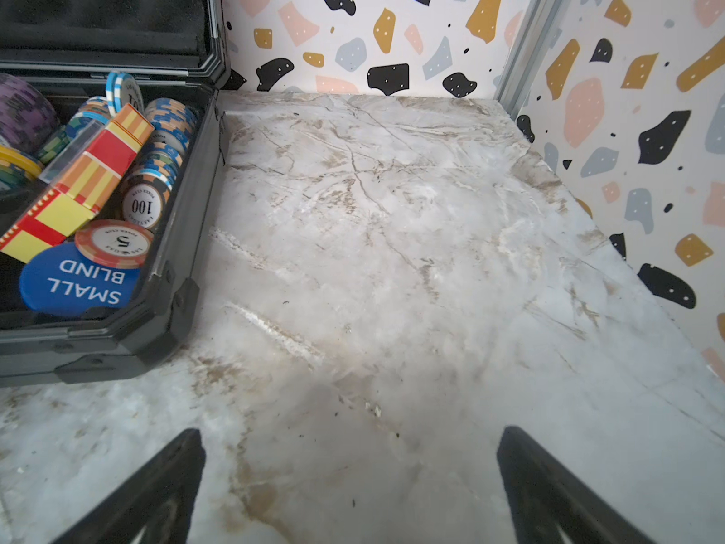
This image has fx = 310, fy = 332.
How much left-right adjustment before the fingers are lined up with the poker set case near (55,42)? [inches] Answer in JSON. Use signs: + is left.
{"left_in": 9.0}
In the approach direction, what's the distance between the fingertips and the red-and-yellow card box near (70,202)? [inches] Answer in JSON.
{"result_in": 3.4}
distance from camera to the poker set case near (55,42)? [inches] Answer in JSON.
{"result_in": 9.1}
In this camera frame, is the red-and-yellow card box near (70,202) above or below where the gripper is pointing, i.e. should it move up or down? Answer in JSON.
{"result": "up"}
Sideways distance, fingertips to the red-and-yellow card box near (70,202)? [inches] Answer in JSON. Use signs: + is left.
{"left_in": 5.6}
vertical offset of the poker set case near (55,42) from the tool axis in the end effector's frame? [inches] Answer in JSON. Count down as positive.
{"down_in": -5.1}
